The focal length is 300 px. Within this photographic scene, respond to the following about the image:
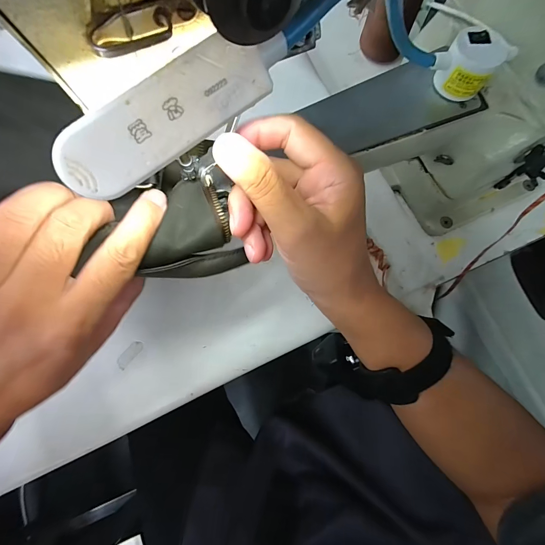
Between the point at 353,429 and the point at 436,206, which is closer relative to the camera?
the point at 436,206

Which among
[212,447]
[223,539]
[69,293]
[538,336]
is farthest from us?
[538,336]

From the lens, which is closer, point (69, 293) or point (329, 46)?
point (69, 293)

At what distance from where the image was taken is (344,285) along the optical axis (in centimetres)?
18.8

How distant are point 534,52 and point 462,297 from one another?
0.456 metres

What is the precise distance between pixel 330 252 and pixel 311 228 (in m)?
0.020

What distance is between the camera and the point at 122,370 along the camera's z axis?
0.316 metres

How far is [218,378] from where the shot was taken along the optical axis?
0.318 m

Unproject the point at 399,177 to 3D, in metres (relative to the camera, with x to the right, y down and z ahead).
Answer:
(0.159, -0.119, 0.378)

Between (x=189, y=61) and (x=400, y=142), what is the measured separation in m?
0.188

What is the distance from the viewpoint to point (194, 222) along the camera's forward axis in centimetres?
19.7

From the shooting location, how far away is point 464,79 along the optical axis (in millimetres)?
215

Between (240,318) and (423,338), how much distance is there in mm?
182

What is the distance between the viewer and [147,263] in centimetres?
18.5

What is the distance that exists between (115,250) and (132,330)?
0.192 meters

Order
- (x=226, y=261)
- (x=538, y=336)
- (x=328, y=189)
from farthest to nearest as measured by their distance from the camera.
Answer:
(x=538, y=336) → (x=226, y=261) → (x=328, y=189)

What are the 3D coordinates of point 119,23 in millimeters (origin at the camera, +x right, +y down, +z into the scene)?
(-44, -72, 87)

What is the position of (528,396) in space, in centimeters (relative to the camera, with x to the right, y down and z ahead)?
(43.6, 21.1, 51.3)

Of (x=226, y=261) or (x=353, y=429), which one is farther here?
(x=353, y=429)

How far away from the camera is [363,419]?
428mm

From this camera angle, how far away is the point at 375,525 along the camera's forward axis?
1.111 feet

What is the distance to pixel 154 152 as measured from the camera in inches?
3.98

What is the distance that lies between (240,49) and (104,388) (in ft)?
1.077
